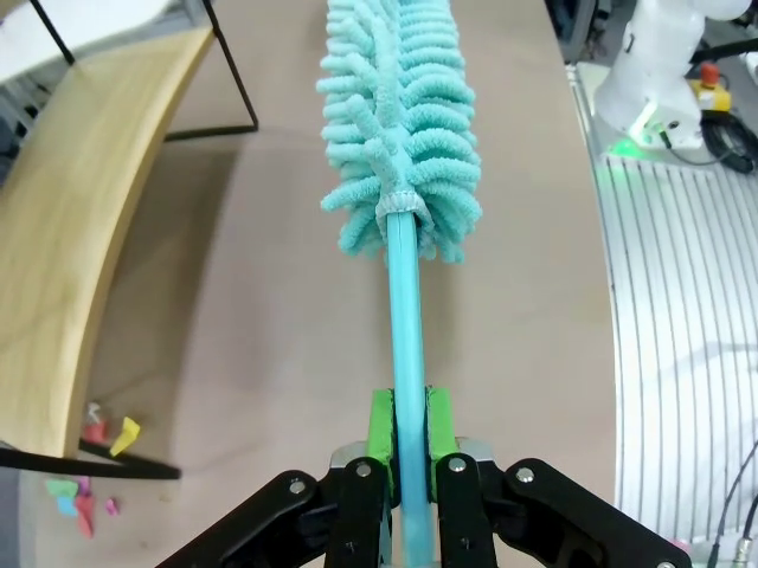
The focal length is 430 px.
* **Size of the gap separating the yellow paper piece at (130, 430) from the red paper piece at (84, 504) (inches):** 2.2
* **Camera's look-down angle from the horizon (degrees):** 66
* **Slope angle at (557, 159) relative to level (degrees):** 0
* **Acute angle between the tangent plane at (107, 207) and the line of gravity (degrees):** 90
